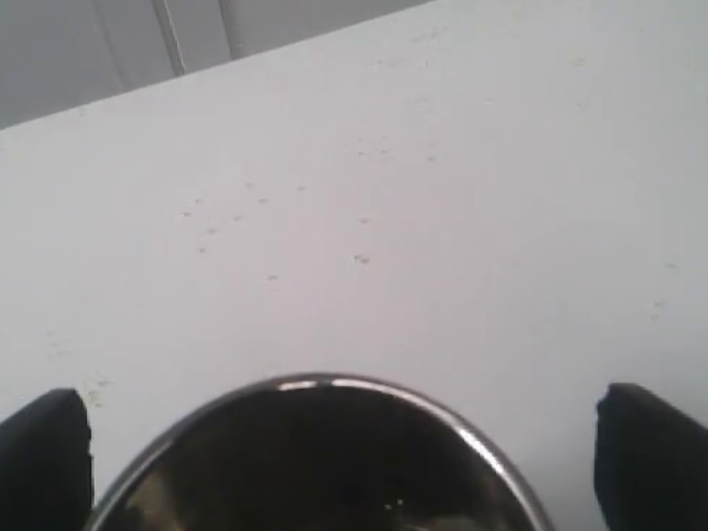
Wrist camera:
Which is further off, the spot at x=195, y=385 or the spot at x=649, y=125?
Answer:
spot at x=649, y=125
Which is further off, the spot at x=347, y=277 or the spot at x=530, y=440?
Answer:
spot at x=347, y=277
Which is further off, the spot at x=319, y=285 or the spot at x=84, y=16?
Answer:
spot at x=84, y=16
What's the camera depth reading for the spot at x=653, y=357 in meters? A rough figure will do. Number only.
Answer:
0.20
